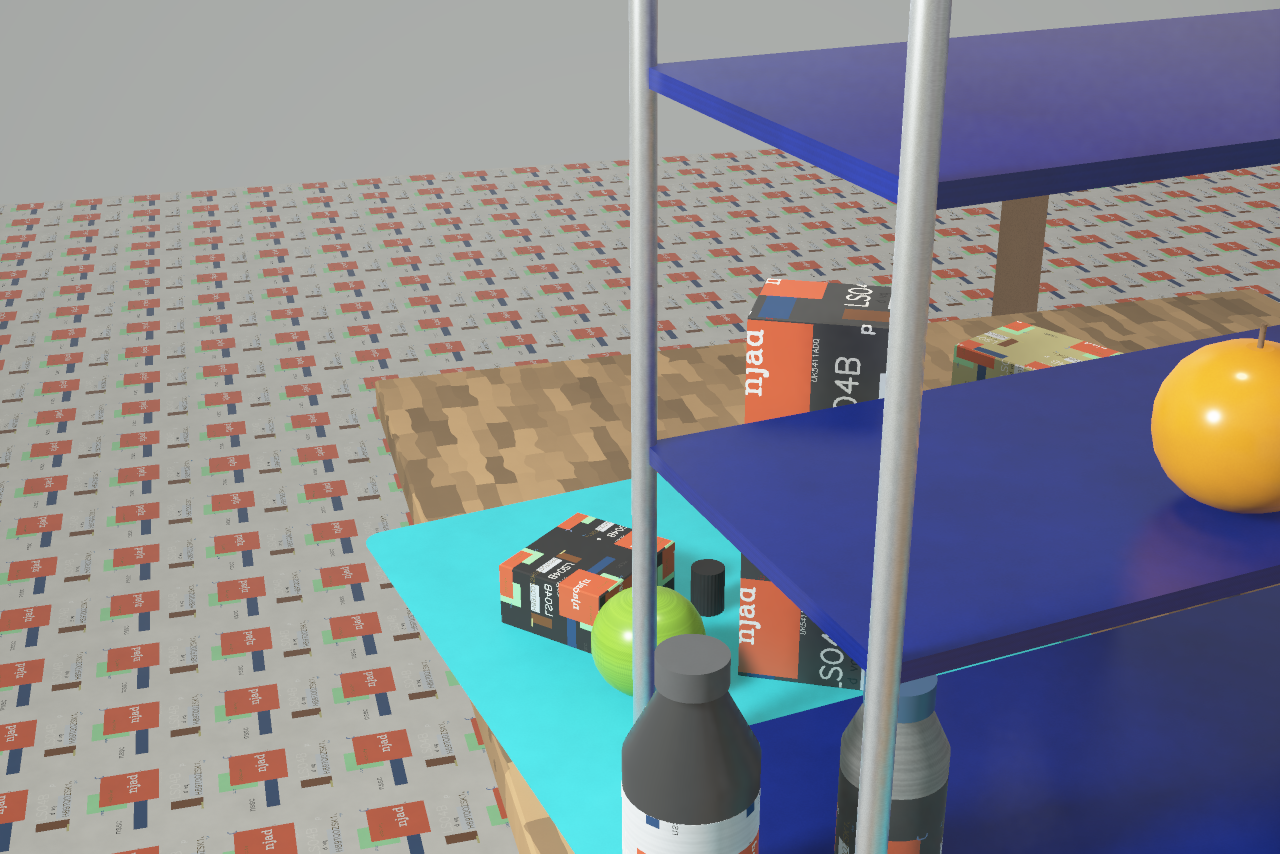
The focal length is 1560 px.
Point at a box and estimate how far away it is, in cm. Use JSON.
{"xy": [573, 578], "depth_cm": 88.8}
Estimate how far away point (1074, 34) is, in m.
0.71
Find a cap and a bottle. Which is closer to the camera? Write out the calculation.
Cap: pixel (708, 587), depth ≈ 91.8 cm
Bottle: pixel (691, 759), depth ≈ 60.4 cm
Depths: 60.4 < 91.8
Answer: bottle
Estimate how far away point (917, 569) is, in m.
0.61
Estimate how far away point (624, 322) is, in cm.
391.0
